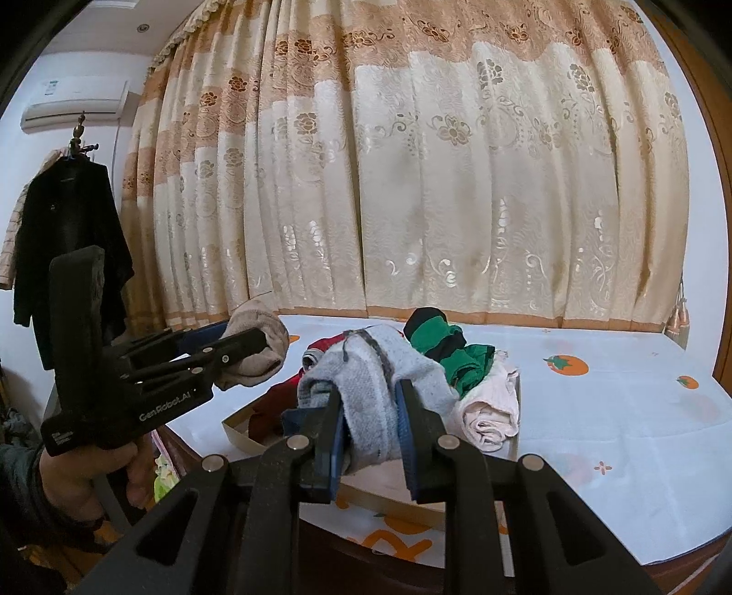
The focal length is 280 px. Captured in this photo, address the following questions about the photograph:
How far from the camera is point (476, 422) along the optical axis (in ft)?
0.812

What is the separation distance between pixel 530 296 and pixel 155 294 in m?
1.713

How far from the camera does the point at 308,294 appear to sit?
2.803 feet

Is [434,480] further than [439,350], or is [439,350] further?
[439,350]

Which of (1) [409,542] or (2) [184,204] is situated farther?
(2) [184,204]

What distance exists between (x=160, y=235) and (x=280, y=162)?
886 mm

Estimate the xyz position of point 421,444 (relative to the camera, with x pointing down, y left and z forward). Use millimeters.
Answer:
(38, -15, 76)

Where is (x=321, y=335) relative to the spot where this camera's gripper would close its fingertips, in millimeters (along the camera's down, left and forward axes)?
(12, 120, 561)

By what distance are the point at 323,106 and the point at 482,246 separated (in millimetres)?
570

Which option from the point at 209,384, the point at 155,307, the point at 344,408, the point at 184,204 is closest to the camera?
the point at 344,408

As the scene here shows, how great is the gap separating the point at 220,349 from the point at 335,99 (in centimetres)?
75.0

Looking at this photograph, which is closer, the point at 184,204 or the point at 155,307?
the point at 184,204

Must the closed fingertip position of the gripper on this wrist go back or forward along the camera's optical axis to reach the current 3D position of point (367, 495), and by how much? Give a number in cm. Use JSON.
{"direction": "forward", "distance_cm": 6.3}

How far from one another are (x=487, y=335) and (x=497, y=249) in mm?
197

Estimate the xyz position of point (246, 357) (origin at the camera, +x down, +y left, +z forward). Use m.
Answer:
(0.029, 0.086, 0.182)

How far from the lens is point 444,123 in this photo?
0.525m

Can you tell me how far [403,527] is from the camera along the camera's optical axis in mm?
178

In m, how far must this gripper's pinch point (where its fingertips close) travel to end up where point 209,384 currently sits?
0.094

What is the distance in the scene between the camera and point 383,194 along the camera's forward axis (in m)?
0.650

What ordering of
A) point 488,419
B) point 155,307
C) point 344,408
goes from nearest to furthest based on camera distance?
point 344,408 < point 488,419 < point 155,307

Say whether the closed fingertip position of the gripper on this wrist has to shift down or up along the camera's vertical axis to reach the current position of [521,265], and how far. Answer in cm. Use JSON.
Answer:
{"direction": "up", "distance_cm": 14.9}

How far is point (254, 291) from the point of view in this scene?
931 mm

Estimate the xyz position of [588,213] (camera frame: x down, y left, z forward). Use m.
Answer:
(-0.216, -0.467, 0.435)

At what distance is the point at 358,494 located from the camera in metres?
0.197

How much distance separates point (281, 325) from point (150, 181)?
1645 mm

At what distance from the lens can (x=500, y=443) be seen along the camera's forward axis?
9.33 inches

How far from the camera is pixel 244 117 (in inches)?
30.50
